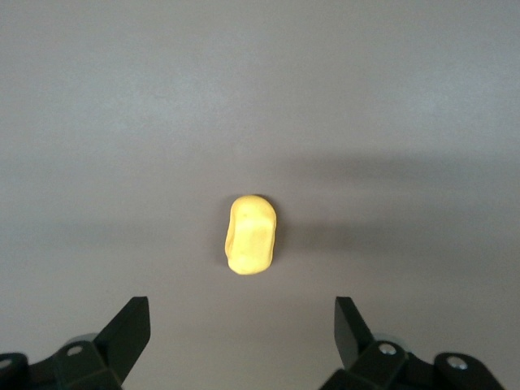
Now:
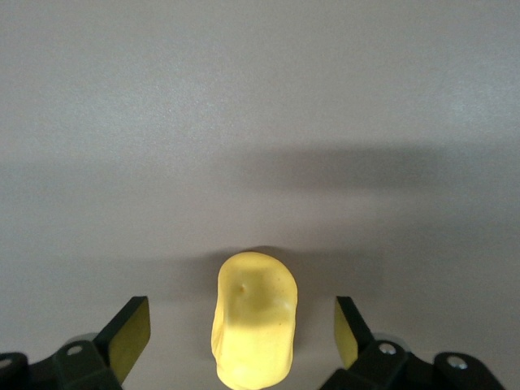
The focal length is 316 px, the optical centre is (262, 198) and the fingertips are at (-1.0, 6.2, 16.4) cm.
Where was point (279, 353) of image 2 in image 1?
[264, 248]
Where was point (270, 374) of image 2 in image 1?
[259, 262]
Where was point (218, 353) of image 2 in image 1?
[231, 252]
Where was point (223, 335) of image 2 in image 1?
[233, 239]
